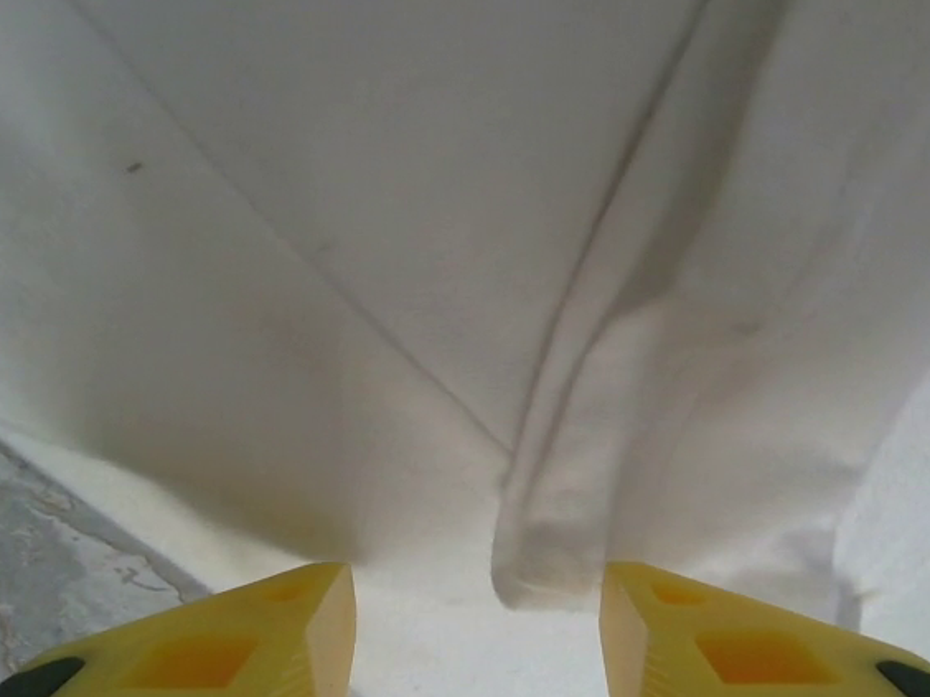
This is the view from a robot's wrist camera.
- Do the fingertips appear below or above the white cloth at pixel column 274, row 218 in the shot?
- Below.
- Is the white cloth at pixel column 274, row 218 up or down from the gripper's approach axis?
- Up.
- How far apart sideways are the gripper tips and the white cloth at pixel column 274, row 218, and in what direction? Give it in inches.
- Left by 1.0 in.
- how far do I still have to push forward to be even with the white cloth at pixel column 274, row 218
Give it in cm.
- 0.7 cm.
